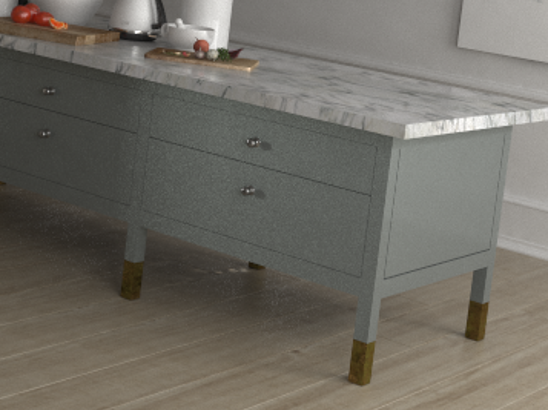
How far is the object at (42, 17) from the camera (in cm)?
444.1
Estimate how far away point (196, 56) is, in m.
4.161
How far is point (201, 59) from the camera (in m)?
4.217
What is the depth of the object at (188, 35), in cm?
443.4
